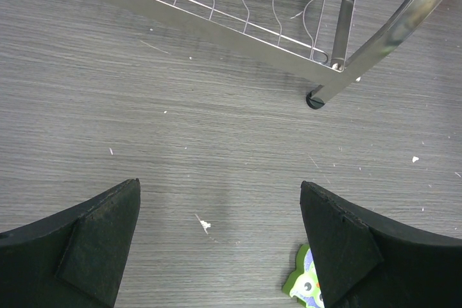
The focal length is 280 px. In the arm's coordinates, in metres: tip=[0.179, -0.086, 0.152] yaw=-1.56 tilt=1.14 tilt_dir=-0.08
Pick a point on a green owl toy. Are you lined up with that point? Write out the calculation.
Green owl toy: pixel (301, 286)
Where the gripper would land if it went straight down: (191, 207)
Error right in the picture ≈ 0.108 m
Error up in the picture ≈ -0.076 m
Picture right, in the arm's axes = (cos(yaw), sin(yaw)) = (cos(-1.56), sin(-1.56)) = (0.011, -1.000)
Picture up, in the arm's axes = (-sin(yaw), cos(yaw)) = (1.000, 0.011)
Move = error right × picture right + error up × picture up = 0.108 × (0.011, -1.000) + (-0.076) × (1.000, 0.011) = (-0.075, -0.109) m
Goal = tip + move = (0.179, -0.086) + (-0.075, -0.109) = (0.104, -0.195) m
Length of the move = √((-0.075)² + (-0.109)²) = 0.132 m
Lined up (within 0.02 m)? 0.132 ≥ 0.02, so no
